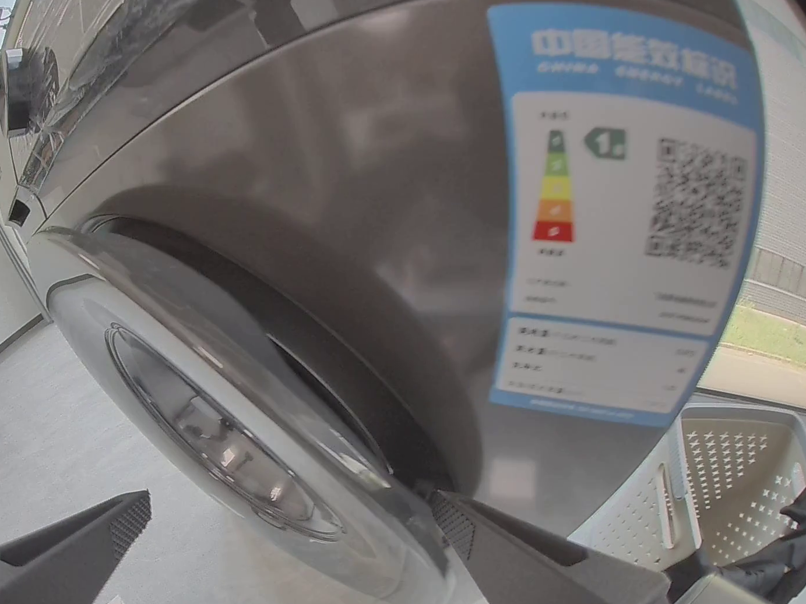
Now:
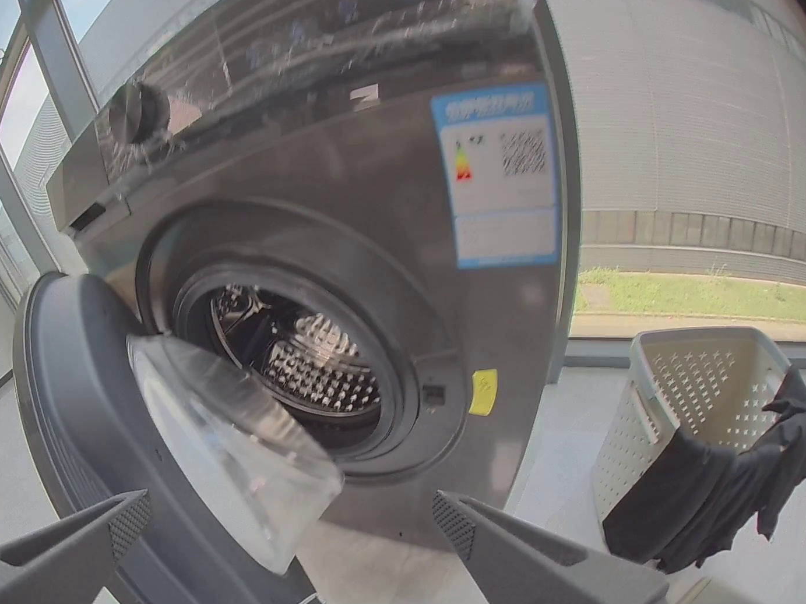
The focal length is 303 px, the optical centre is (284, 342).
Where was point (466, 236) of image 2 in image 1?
[521, 355]
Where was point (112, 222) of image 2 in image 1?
[37, 225]
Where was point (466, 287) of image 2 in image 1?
[498, 425]
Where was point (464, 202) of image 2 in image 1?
[539, 293]
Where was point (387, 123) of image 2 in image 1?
[373, 74]
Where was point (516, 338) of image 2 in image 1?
[549, 496]
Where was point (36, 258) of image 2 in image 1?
hidden
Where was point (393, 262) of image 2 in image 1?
[371, 361]
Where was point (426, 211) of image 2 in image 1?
[448, 293]
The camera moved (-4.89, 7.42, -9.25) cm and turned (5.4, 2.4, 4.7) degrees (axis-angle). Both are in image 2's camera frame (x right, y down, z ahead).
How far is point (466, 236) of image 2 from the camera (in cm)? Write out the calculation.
Match in image 1: (521, 355)
Lens distortion: too large to triangulate
Depth: about 17.2 cm
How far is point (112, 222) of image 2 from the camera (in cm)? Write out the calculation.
Match in image 1: (37, 225)
Lens distortion: too large to triangulate
Depth: about 32.9 cm
